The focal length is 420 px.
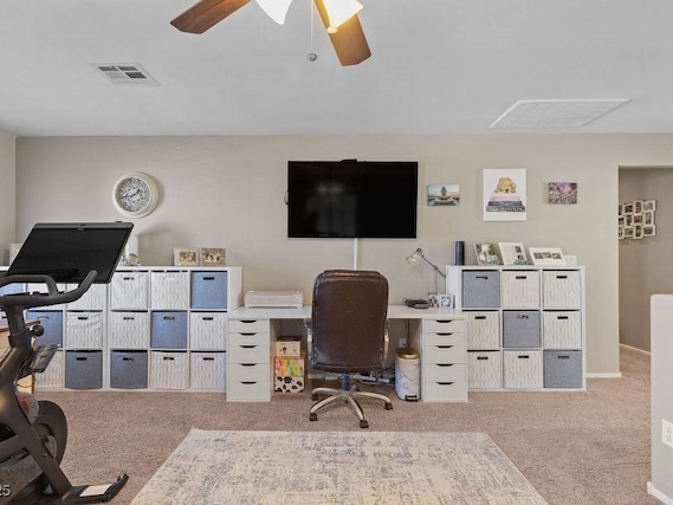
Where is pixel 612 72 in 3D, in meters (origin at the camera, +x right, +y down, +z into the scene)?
(1.81, -1.18, 2.81)

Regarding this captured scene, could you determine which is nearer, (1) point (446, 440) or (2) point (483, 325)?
(1) point (446, 440)

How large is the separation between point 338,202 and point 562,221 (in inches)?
87.8

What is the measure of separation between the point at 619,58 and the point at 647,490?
2443 mm

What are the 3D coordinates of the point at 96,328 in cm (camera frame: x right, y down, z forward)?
(-216, 68, 367)

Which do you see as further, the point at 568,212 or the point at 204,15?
the point at 568,212

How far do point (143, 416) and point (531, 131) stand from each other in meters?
4.23

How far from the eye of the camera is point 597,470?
7.94 ft

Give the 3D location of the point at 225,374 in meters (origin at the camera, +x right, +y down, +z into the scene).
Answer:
(-0.99, 1.08, 3.67)

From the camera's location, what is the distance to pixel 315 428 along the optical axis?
2877mm

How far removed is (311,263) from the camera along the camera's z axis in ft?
13.7

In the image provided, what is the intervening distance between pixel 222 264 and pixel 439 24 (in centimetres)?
268

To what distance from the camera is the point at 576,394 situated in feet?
12.1

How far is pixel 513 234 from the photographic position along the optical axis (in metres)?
4.21

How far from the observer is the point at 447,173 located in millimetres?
4204

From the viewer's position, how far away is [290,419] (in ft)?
10.1

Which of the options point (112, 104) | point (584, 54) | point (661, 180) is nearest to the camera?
point (584, 54)

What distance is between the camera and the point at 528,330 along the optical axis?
3.77m

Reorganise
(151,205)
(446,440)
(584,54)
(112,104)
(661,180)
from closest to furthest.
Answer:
(446,440) < (584,54) < (112,104) < (151,205) < (661,180)

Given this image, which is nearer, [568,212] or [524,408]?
[524,408]

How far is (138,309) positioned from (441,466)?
293 cm

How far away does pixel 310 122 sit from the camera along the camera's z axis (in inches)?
149

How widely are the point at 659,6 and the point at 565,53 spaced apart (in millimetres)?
497
